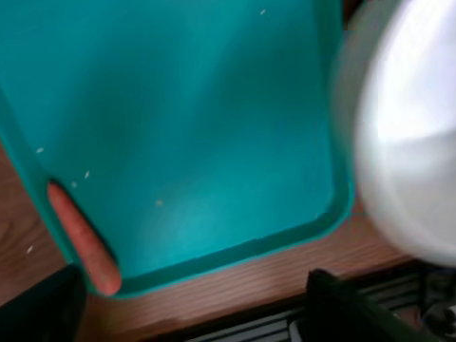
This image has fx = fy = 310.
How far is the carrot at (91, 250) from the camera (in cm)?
31.2
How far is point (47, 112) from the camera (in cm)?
26.6
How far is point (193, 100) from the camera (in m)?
0.28
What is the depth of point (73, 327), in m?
0.09
